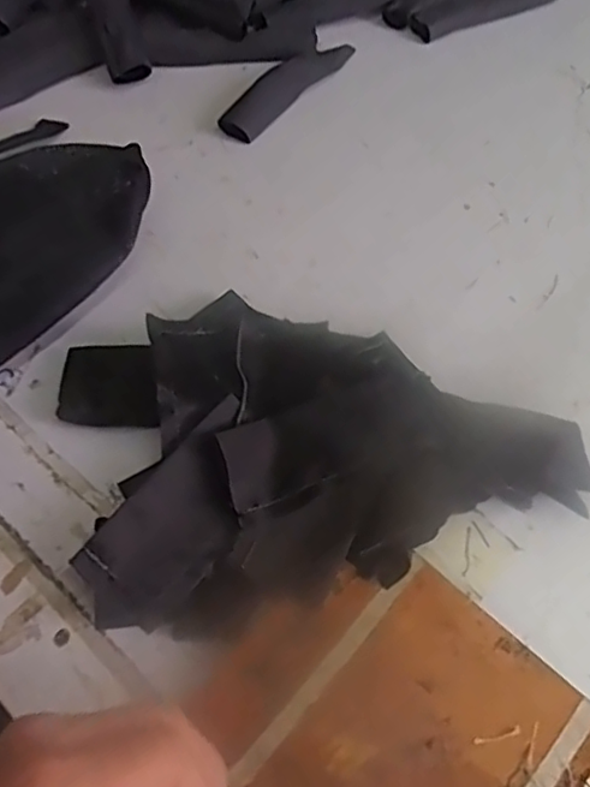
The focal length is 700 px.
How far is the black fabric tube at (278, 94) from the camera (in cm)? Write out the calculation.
Opposite edges: (230, 138), (343, 45)
True span ≈ 11.9 cm
Span in pixels = sqrt((343 - 230)^2 + (138 - 45)^2) = 146 px
Distance from the camera = focal length * true span / span in pixels = 700 * 11.9 / 146 = 57.1 cm
